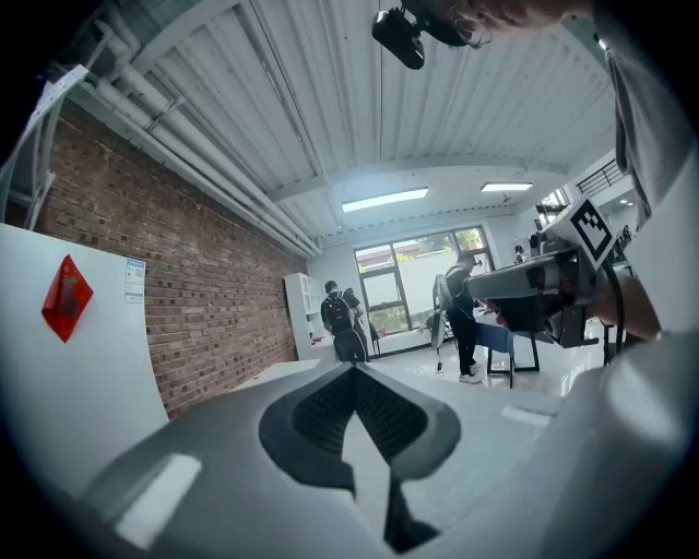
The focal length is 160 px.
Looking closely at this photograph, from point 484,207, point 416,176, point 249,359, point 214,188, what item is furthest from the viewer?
point 484,207

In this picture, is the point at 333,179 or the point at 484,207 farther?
the point at 484,207

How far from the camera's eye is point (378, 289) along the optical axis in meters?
3.753

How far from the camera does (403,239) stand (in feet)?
12.427

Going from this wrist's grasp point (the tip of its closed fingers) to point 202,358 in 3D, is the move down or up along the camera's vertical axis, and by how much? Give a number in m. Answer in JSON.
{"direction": "down", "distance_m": 0.512}

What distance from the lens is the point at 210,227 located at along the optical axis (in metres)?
1.212

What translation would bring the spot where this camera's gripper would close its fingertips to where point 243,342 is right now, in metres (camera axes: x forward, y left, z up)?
(1.271, 1.040, -0.529)

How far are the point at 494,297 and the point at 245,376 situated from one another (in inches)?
71.38

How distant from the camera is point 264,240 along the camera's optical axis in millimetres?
2153

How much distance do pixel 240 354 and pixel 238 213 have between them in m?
1.536

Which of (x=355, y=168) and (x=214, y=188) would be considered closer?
(x=214, y=188)

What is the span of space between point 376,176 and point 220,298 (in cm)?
207.4

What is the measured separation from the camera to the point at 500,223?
11.111 ft

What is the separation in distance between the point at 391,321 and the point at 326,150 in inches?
133.14

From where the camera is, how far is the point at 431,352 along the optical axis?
2868mm

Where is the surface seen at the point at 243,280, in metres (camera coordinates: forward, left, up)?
(1.581, 1.138, 0.020)

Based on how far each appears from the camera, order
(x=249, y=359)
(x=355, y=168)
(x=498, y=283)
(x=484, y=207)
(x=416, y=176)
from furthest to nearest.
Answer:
(x=484, y=207)
(x=416, y=176)
(x=355, y=168)
(x=249, y=359)
(x=498, y=283)

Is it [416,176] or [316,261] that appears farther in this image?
[316,261]

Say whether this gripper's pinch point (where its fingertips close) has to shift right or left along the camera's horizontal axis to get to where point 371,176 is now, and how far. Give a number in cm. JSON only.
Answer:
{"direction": "right", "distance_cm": 24.4}

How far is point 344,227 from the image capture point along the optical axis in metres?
3.397

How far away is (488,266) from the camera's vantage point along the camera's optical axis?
347.3 cm

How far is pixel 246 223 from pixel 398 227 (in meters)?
2.954

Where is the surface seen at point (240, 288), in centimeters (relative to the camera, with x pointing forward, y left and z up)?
(152.7, 112.8, -7.1)

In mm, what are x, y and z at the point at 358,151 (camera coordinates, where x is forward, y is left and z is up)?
(1548, -94, 1446)

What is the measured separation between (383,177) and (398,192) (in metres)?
0.276

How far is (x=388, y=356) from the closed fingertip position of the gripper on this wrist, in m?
3.589

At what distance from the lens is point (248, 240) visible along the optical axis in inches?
70.10
